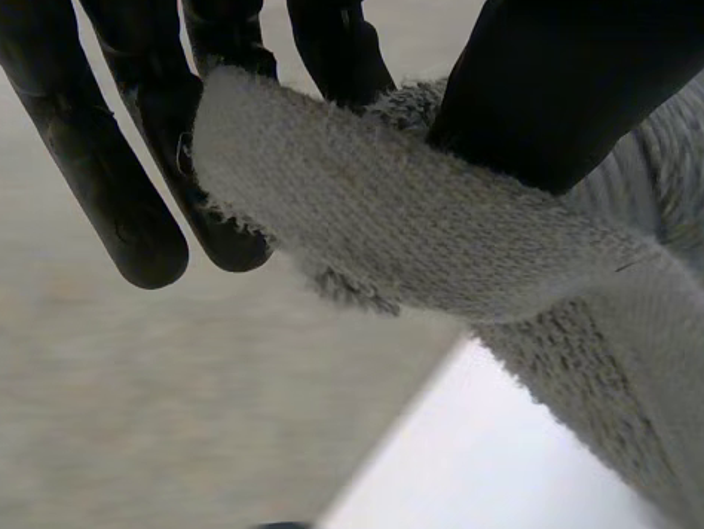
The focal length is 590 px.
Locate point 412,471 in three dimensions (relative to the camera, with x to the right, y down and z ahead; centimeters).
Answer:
(6.2, 21.5, 60.7)

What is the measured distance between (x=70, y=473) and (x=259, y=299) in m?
0.28

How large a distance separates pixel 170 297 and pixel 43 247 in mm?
148

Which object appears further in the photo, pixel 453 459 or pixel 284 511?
pixel 284 511

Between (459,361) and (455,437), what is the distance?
0.14m

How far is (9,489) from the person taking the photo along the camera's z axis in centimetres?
58.4

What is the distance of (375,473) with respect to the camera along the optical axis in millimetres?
672

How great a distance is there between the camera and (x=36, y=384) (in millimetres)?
602

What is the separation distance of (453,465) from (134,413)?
347 mm

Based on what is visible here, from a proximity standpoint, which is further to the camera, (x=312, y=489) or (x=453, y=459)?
(x=312, y=489)

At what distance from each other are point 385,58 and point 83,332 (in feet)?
1.65

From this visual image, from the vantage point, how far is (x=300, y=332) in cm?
69.7

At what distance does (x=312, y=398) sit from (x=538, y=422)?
281 mm

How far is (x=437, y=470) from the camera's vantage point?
0.57 m

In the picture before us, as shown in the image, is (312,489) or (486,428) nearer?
(486,428)

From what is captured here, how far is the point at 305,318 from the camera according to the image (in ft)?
2.29

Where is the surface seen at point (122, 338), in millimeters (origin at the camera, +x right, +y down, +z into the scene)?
(-257, 82, 634)

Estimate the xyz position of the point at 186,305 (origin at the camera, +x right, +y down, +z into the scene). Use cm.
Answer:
(-19.1, 4.7, 65.9)

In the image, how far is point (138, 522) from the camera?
24.44 inches

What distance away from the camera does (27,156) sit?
62.1 cm

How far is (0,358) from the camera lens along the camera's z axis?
59.4cm
